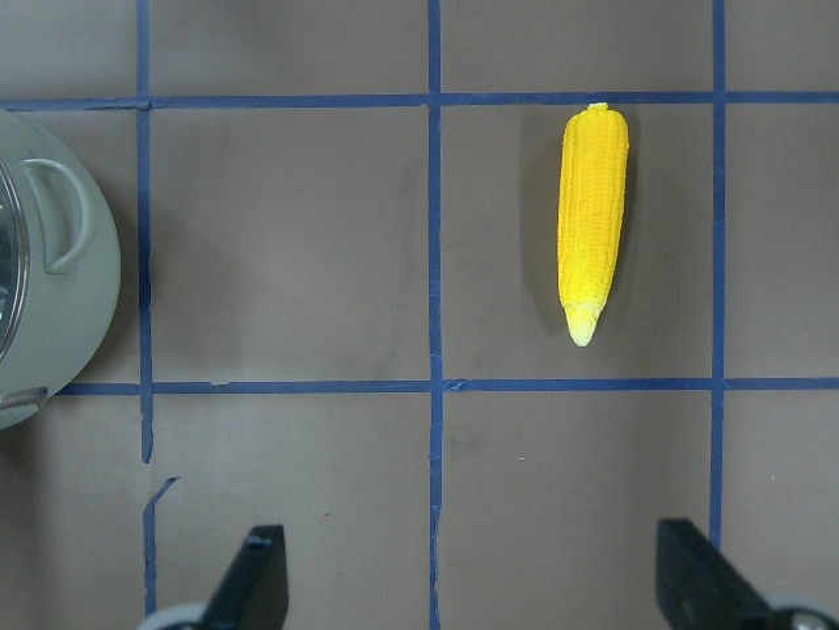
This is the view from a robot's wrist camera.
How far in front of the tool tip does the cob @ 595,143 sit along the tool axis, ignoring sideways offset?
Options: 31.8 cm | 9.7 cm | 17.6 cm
31.8 cm
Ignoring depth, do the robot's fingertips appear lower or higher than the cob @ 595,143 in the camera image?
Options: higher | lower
lower
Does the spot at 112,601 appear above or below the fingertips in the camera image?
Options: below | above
below
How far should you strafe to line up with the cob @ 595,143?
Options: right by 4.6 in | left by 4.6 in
right by 4.6 in
